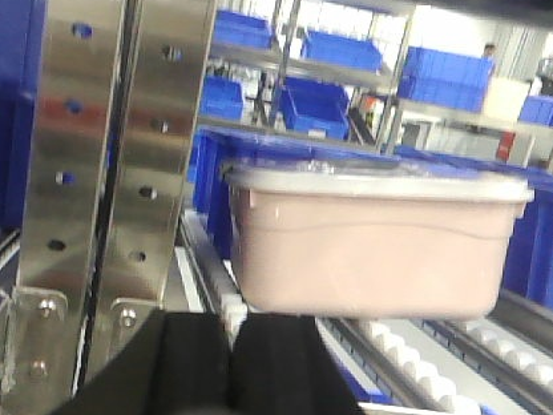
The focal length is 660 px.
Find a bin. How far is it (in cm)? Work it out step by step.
Position in the image: (374, 238)
Edges: (232, 234), (510, 238)
Apparent size = sqrt((510 - 232)^2 + (238 - 234)^2) = 278 px
Physical size ≈ 27.2 cm
Depth = focal length * physical size / apparent size = 660 * 27.2 / 278 = 64.6 cm
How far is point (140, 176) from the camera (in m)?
0.456
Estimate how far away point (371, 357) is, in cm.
58.1
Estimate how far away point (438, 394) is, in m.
0.525
